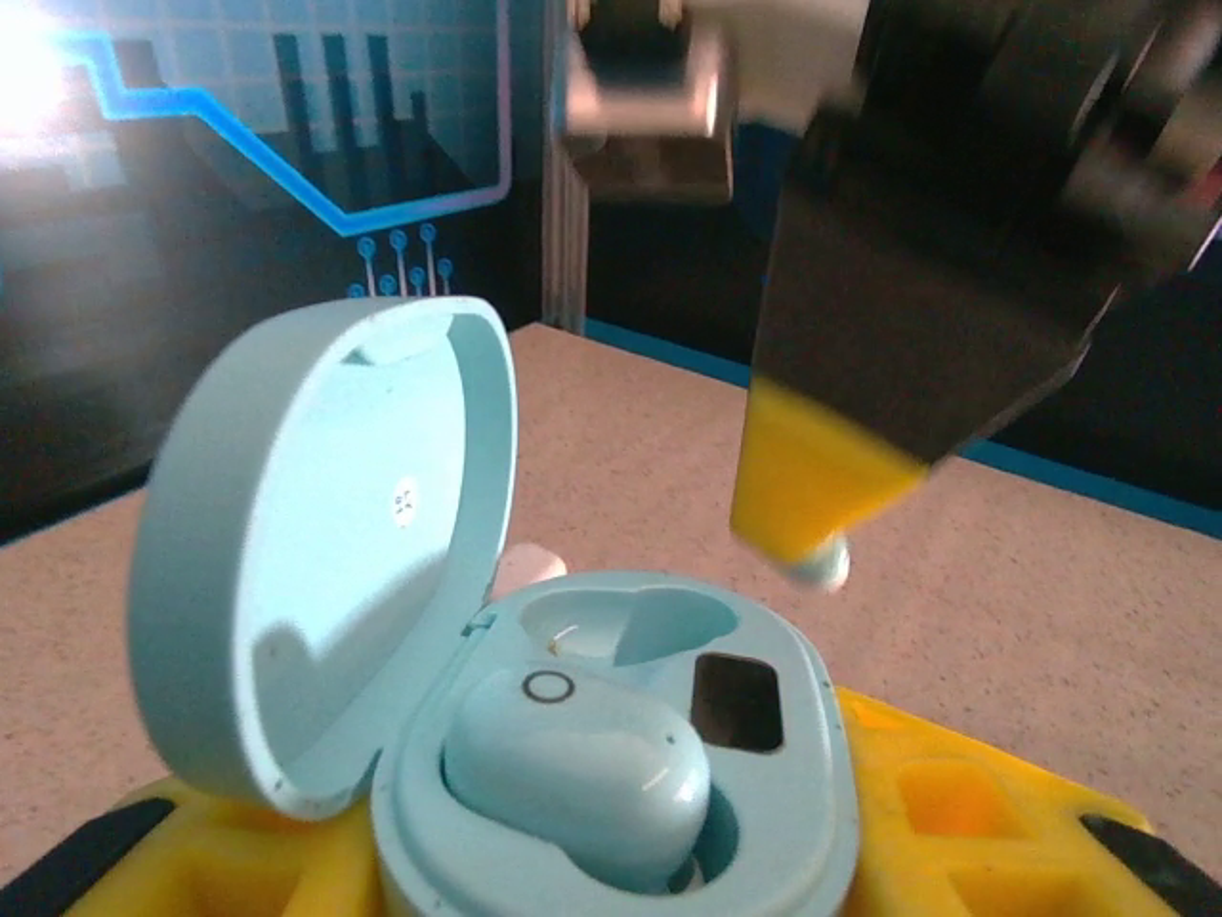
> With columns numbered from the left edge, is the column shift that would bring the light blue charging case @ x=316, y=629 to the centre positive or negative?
Positive
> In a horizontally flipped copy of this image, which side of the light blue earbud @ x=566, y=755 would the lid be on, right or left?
Right
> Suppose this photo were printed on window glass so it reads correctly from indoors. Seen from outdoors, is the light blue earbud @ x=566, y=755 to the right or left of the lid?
Left
